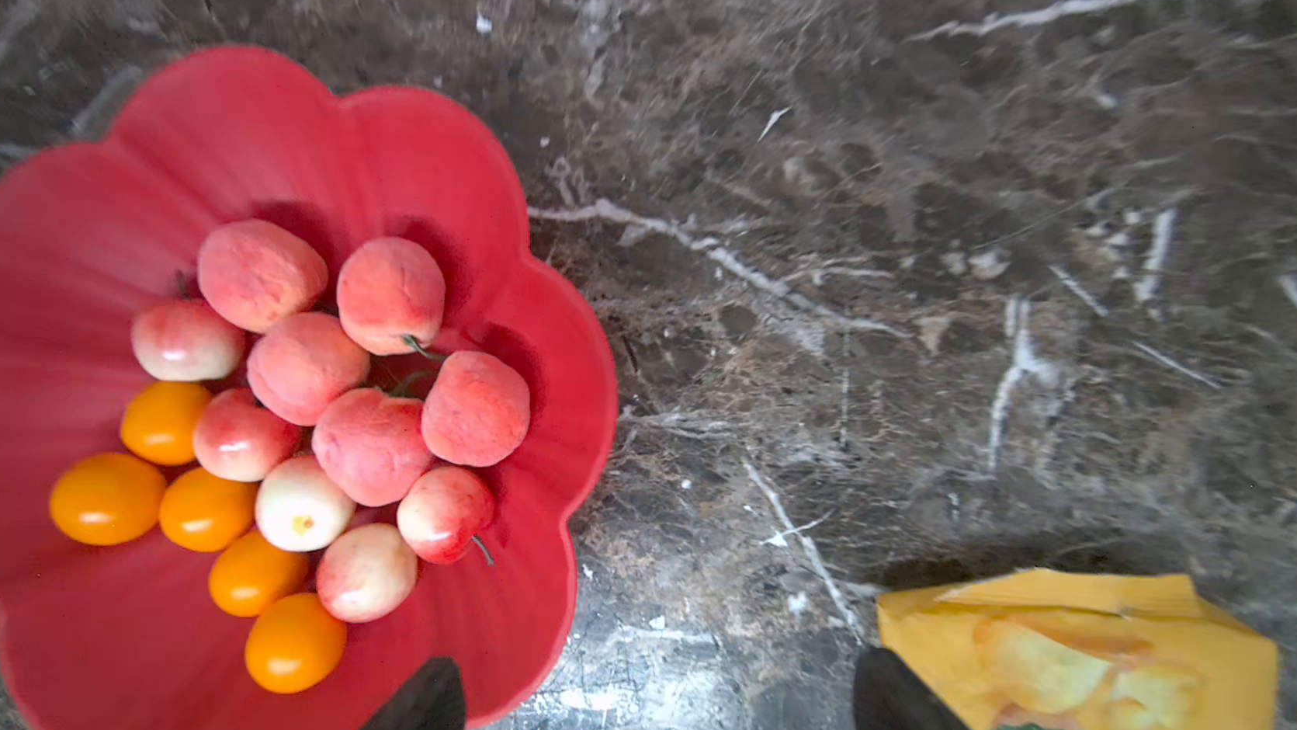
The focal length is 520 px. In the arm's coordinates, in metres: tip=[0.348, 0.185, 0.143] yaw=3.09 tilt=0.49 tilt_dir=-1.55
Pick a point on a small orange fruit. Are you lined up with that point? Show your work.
Small orange fruit: at (162, 414)
Going straight down, the gripper lands at: (675, 516)
Error right in the image ≈ -0.206 m
Error up in the image ≈ 0.040 m
Image right, in the arm's axes = (cos(yaw), sin(yaw)) = (cos(3.09), sin(3.09)) = (-0.999, 0.052)
Image up, in the arm's axes = (-sin(yaw), cos(yaw)) = (-0.052, -0.999)
Move = error right * image right + error up * image up = -0.206 * (-0.999, 0.052) + 0.040 * (-0.052, -0.999) = (0.204, -0.051) m
New position = tip + move = (0.348, 0.185) + (0.204, -0.051) = (0.552, 0.134) m
Distance to move = sqrt(0.204^2 + (-0.051)^2) = 0.210 m
Lined up (within 0.02 m)? 0.210 >= 0.02, so no
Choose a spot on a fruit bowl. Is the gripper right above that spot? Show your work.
Fruit bowl: at (230, 142)
Going straight down, the gripper lands at: (675, 516)
Error right in the image ≈ -0.173 m
Error up in the image ≈ 0.139 m
Image right, in the arm's axes = (cos(yaw), sin(yaw)) = (cos(3.09), sin(3.09)) = (-0.999, 0.052)
Image up, in the arm's axes = (-sin(yaw), cos(yaw)) = (-0.052, -0.999)
Move = error right * image right + error up * image up = -0.173 * (-0.999, 0.052) + 0.139 * (-0.052, -0.999) = (0.166, -0.148) m
New position = tip + move = (0.348, 0.185) + (0.166, -0.148) = (0.514, 0.037) m
Distance to move = sqrt(0.166^2 + (-0.148)^2) = 0.222 m
Lined up (within 0.02 m)? 0.222 >= 0.02, so no
